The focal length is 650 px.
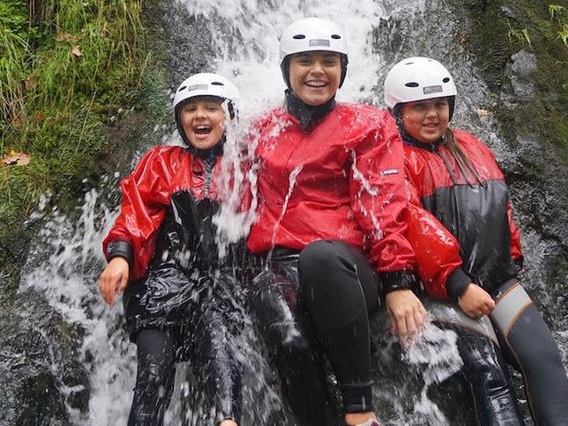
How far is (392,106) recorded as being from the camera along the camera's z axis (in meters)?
4.36

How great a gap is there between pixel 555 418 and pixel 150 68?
173 inches

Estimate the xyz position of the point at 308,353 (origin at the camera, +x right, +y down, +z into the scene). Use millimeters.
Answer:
(124, 715, 3279)

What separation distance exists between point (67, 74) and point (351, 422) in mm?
4220

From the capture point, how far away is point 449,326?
11.8 feet

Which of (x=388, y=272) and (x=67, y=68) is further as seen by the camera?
(x=67, y=68)

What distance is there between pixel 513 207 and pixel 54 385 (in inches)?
142

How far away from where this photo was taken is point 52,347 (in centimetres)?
436

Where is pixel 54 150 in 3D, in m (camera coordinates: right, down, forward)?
(-1.94, -0.53, 5.51)

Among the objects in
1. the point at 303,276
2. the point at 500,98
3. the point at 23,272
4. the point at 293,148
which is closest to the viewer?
the point at 303,276

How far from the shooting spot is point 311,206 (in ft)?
12.0

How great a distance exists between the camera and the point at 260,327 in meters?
3.41

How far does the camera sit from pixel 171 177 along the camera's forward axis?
4.07 metres

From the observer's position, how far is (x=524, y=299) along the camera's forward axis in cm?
371

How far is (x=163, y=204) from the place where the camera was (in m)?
4.03

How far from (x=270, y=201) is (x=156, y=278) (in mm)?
812

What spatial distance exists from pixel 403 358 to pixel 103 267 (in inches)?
89.5

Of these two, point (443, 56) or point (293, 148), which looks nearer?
point (293, 148)

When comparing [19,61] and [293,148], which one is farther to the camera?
[19,61]

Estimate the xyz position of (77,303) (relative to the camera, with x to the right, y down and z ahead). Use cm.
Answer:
(-146, 64, 459)

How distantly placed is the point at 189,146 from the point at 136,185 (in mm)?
468

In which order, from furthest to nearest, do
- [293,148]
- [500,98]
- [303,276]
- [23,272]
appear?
[500,98] > [23,272] > [293,148] > [303,276]

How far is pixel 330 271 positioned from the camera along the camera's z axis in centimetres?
308
